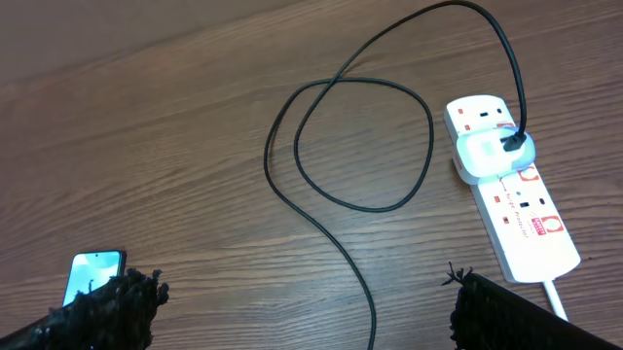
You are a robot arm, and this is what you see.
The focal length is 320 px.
fingers to the white adapter block at (492, 154) forward along the gripper's pointing direction: 215mm
the white adapter block at (492, 154) horizontal offset from tool tip: right by 177mm
